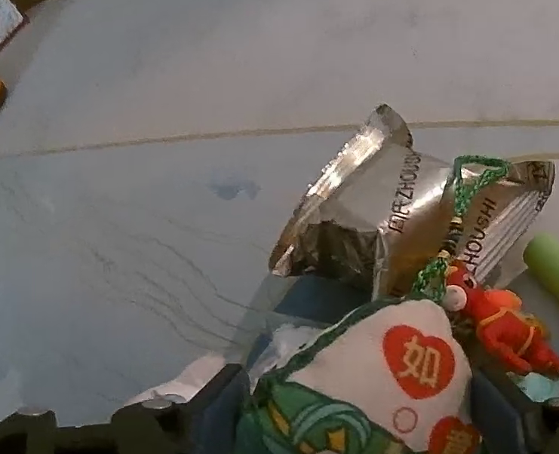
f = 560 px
The point at (148, 438) to the point at (142, 50), how far, in inches?
17.0

What's the camera depth reading for the point at (499, 31), in inches?
11.2

Quick one: depth of the point at (265, 331), in inches?
9.6

For this image, determine the depth of the point at (142, 50). Measure in inches.
18.0

Say the depth of the point at (351, 26). Measure in inches.
13.5

